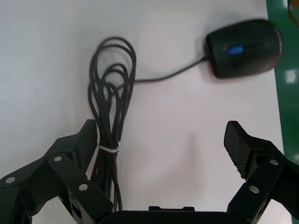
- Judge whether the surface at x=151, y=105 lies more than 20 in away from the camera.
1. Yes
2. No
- 2
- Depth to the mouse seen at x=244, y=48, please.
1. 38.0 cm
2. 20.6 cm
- 2
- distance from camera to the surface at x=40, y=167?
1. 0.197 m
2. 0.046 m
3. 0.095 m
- 3
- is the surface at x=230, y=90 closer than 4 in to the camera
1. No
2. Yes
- 1
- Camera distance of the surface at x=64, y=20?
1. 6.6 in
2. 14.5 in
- 1
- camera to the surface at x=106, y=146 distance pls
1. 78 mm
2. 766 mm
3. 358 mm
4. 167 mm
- 4
